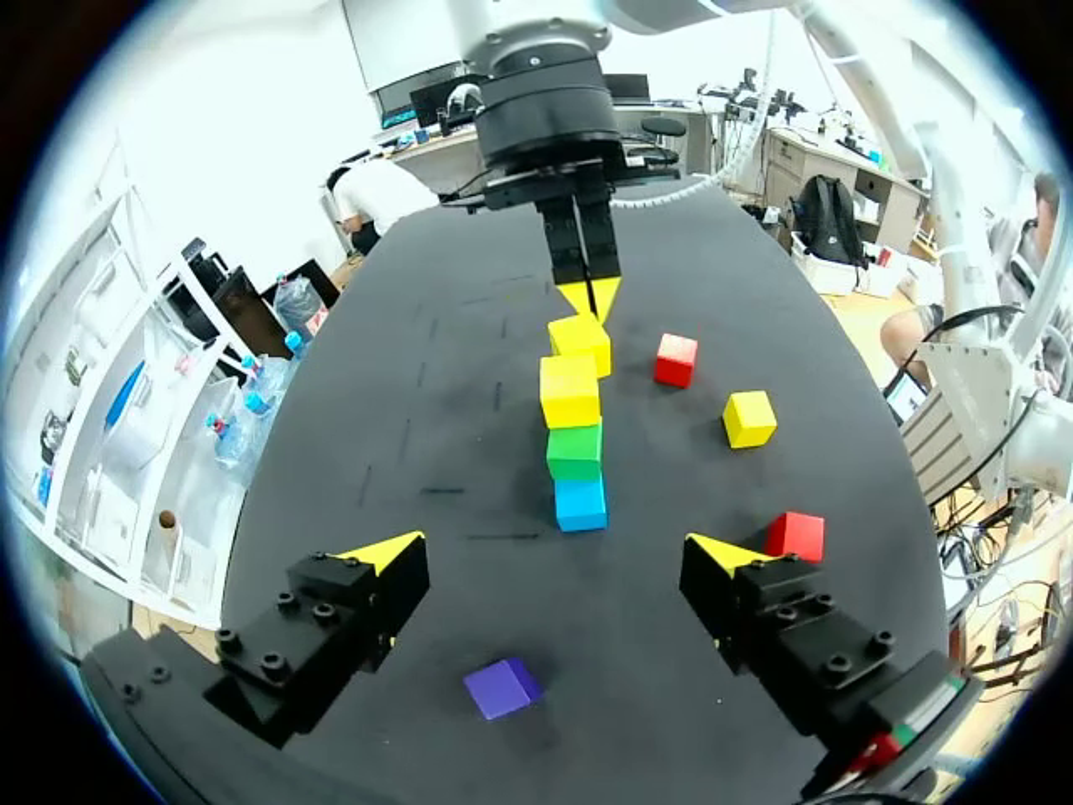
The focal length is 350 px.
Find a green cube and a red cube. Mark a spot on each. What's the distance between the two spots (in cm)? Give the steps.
Green cube: pixel (575, 448), depth ≈ 19.4 cm
Red cube: pixel (676, 359), depth ≈ 26.0 cm
Difference across the image ≈ 10.2 cm
Depth difference = 26.0 − 19.4 = 6.6 cm
Distance = √(difference across the image² + depth difference²) = √(10.2² + 6.6²) = 12.1 cm
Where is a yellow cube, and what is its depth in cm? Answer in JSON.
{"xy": [750, 423], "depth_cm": 21.8}
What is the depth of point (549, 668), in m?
0.174
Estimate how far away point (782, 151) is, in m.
1.185
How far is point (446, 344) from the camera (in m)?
0.356
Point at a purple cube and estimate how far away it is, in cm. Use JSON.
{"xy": [505, 688], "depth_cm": 14.7}
